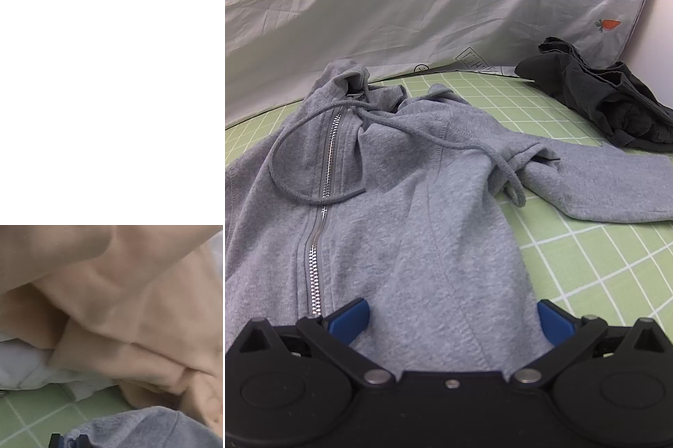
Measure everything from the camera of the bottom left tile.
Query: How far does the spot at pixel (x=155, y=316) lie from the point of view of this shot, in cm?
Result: 21.9 centimeters
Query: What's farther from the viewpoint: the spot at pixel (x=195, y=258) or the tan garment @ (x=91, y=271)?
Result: the spot at pixel (x=195, y=258)
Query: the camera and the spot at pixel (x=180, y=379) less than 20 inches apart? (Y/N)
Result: Y
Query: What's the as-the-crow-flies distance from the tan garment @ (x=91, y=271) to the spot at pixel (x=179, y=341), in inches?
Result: 4.0 inches
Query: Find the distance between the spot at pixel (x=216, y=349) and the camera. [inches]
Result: 11.0 inches
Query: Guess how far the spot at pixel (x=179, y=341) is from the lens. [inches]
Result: 9.2 inches
